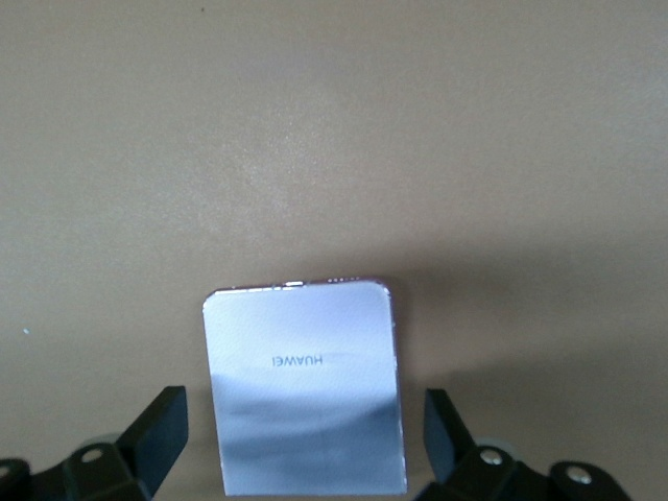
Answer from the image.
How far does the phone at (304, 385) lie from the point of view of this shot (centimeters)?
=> Approximately 15.4 cm.
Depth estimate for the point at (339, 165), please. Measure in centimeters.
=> Approximately 16.7 cm.
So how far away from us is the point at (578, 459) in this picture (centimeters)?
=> Approximately 16.5 cm.
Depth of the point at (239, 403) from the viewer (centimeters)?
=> Approximately 15.7 cm.
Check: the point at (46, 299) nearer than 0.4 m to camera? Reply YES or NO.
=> YES.
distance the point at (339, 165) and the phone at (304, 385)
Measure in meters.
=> Approximately 0.089 m.
